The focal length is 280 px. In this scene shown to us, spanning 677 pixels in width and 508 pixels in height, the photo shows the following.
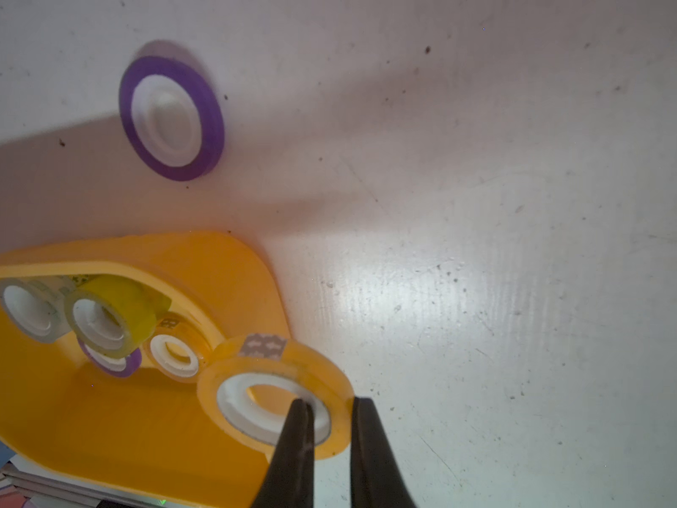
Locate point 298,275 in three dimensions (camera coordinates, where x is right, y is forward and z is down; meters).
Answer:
(-0.024, 0.171, 0.012)

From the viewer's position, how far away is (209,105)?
13.8 cm

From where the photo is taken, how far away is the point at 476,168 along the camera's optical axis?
12.6 centimetres

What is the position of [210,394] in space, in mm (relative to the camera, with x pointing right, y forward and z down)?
(-44, 99, 45)

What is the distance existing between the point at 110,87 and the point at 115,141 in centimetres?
2.6

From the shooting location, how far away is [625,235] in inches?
4.83

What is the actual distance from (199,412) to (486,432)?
221mm

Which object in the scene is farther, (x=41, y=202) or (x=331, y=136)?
(x=41, y=202)

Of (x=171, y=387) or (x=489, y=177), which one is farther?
(x=171, y=387)

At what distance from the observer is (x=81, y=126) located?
16.4 centimetres

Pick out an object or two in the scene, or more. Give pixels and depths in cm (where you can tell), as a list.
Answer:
- transparent tape [280,365]
- purple roll [209,127]: 14.1 cm

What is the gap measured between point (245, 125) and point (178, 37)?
0.149 feet

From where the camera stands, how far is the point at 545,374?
15.9cm

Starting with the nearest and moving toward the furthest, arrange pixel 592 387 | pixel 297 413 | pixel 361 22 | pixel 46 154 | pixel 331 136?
pixel 297 413, pixel 361 22, pixel 331 136, pixel 592 387, pixel 46 154

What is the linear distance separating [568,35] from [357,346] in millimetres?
168

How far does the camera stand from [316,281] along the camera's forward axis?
17.0cm

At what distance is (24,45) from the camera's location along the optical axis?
0.498 feet

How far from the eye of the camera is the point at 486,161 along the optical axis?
0.406 feet
